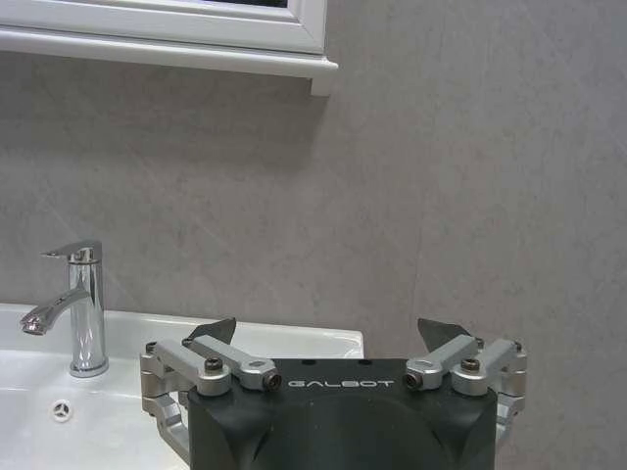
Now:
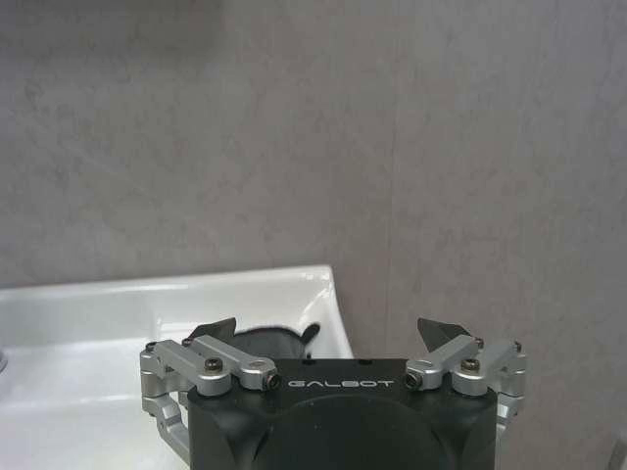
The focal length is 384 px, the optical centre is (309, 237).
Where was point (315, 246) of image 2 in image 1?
[352, 315]
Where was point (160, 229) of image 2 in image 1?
[238, 284]
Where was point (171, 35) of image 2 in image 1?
[276, 156]
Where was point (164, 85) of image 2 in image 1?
[264, 186]
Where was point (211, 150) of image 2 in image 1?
[287, 232]
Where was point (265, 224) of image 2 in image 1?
[315, 292]
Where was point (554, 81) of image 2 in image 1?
[542, 215]
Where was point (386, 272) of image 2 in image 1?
[406, 346]
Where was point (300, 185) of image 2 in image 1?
[346, 266]
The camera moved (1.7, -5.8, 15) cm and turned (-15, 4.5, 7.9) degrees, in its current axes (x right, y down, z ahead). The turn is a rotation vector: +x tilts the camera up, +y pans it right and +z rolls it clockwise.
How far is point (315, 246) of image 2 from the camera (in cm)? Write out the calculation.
Match in image 1: (352, 315)
Lens distortion: small
With the camera's turn undone = (352, 315) rotated by (15, -4.5, -7.9) degrees = (324, 209)
Shift in y = 209 - 246 = -37 px
Pixels from centre = 209 - 237 = -28 px
Depth = (focal length * move down - pixels from centre * move ahead) / shift = (384 * (-5.8) - (-28) * 15) / (-37) = (-2227.2 - (-420)) / (-37) = -1807.2 / (-37) = 48.8 cm
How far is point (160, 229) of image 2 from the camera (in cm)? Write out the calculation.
Match in image 1: (238, 284)
Lens distortion: small
With the camera's turn undone = (238, 284) rotated by (15, -4.5, -7.9) degrees = (207, 195)
Shift in x = 207 - 160 = 47 px
Pixels from centre = 207 - 309 = -102 px
Depth = (focal length * move right - pixels from centre * move ahead) / shift = (384 * 1.7 - (-102) * 15) / 47 = (652.8 - (-1530)) / 47 = 2182.8 / 47 = 46.4 cm
